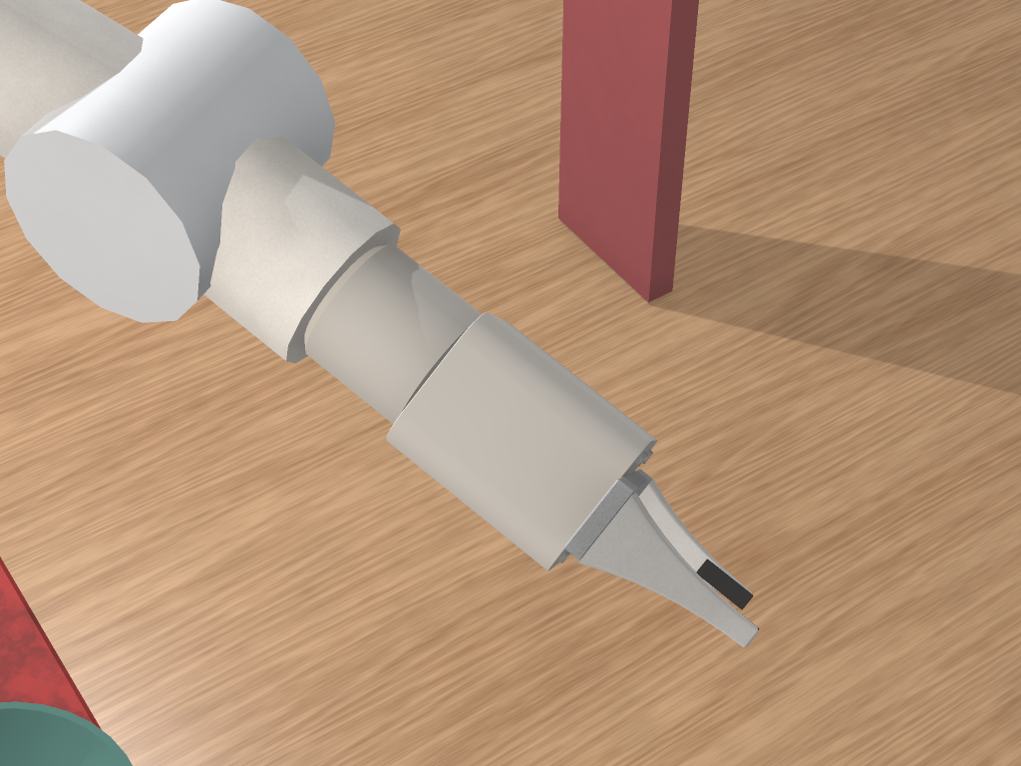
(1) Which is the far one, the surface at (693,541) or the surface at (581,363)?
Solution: The surface at (581,363)
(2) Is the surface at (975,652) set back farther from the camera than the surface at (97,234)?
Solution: Yep
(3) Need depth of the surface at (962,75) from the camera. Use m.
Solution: 2.34m
